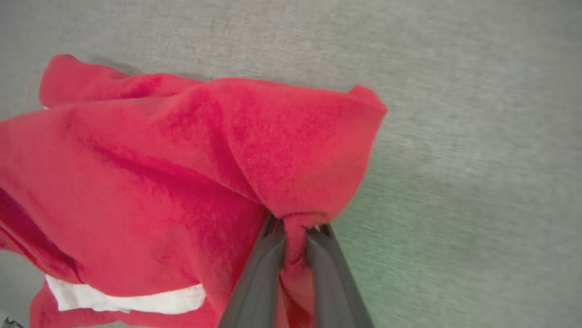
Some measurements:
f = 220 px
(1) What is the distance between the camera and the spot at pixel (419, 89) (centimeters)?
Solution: 12 cm.
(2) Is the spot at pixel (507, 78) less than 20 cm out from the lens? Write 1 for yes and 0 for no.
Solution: 1
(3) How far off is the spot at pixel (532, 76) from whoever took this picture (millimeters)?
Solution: 114 mm.
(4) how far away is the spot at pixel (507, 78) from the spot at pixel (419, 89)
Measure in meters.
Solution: 0.05 m.
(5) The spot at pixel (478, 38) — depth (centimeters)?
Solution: 12 cm.
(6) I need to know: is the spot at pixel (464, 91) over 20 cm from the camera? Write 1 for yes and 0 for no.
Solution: 0
